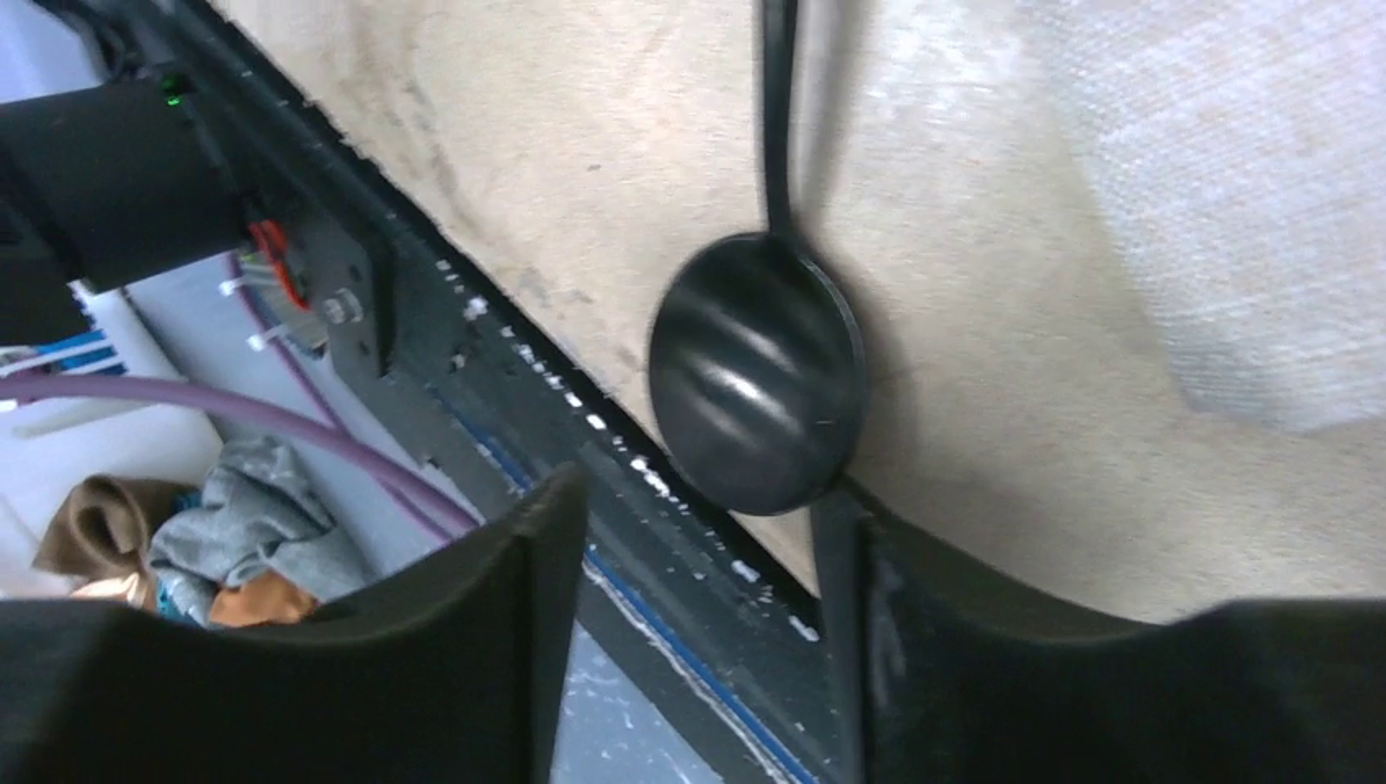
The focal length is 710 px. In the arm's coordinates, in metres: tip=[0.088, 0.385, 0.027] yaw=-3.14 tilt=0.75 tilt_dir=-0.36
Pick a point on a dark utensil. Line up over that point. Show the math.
Dark utensil: at (757, 358)
Where the gripper would land: (702, 472)
Offset right in the picture ≈ 0.010 m
Offset up in the picture ≈ 0.032 m
Picture right, in the arm's axes = (cos(yaw), sin(yaw)) = (cos(-3.14), sin(-3.14)) = (-1.000, -0.002)
Picture up, in the arm's axes = (-sin(yaw), cos(yaw)) = (0.002, -1.000)
Move = offset right · picture right + offset up · picture up = 0.010 · (-1.000, -0.002) + 0.032 · (0.002, -1.000) = (-0.010, -0.032) m
Target = tip + move = (0.088, 0.385) + (-0.010, -0.032) = (0.078, 0.353) m
Distance to move = √((-0.010)² + (-0.032)²) = 0.034 m
Lined up already (within 0.02 m)? 0.034 ≥ 0.02, so no
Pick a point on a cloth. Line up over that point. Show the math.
Cloth: at (262, 526)
Where the gripper would land: (702, 472)
Offset right in the picture ≈ -0.349 m
Offset up in the picture ≈ -0.236 m
Picture right, in the arm's axes = (cos(yaw), sin(yaw)) = (cos(-3.14), sin(-3.14)) = (-1.000, -0.002)
Picture up, in the arm's axes = (-sin(yaw), cos(yaw)) = (0.002, -1.000)
Move = offset right · picture right + offset up · picture up = -0.349 · (-1.000, -0.002) + (-0.236) · (0.002, -1.000) = (0.349, 0.237) m
Target = tip + move = (0.088, 0.385) + (0.349, 0.237) = (0.437, 0.622) m
Distance to move = √(0.349² + 0.237²) = 0.422 m
Lined up already (within 0.02 m)? 0.422 ≥ 0.02, so no
